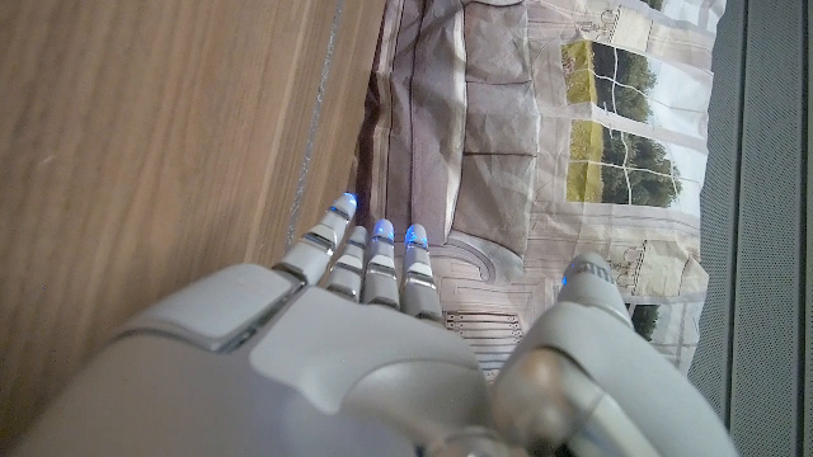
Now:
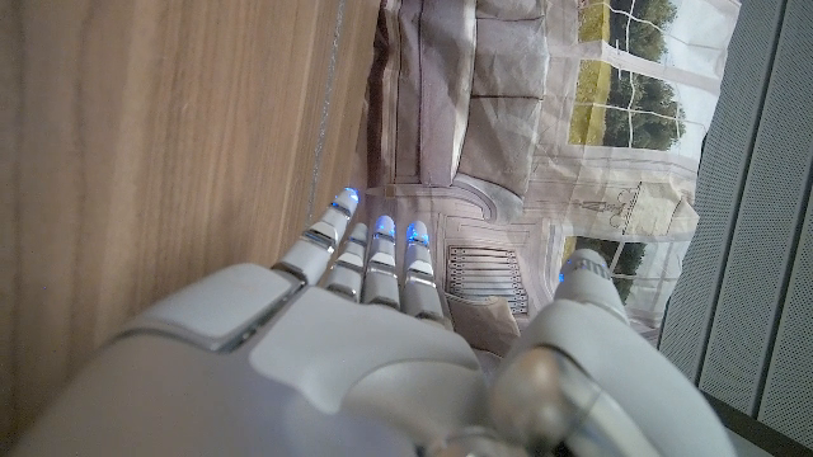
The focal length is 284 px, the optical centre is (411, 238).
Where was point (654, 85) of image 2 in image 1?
[646, 144]
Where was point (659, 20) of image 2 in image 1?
[641, 86]
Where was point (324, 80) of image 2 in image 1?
[304, 135]
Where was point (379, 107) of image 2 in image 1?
[369, 164]
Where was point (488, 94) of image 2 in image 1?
[481, 151]
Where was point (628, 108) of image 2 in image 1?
[623, 165]
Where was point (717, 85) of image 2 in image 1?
[703, 145]
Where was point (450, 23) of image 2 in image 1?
[440, 85]
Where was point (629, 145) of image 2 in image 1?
[629, 202]
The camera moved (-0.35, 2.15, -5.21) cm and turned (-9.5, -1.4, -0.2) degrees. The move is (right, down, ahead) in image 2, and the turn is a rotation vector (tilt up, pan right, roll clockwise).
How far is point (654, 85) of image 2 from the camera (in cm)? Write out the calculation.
In image 1: (646, 144)
Lens distortion: small, but non-square pixels can throw off triangulation
Depth by eye ≈ 60.8 cm
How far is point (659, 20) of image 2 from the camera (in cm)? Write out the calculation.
In image 1: (641, 86)
Lens distortion: small, but non-square pixels can throw off triangulation
Depth by eye ≈ 62.4 cm
